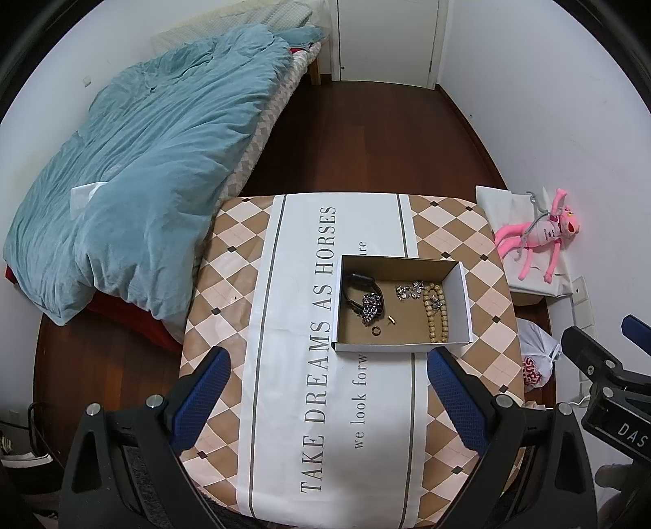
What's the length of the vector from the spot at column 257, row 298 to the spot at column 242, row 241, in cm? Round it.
Roughly 12 cm in a straight line.
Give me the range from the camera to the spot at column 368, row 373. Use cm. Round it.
I'd say 33 cm.
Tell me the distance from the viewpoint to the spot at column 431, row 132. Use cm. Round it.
The camera is 128 cm from the spot at column 431, row 132.
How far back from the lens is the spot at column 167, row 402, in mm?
About 66 mm from the camera.
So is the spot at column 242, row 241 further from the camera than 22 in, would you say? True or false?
False.
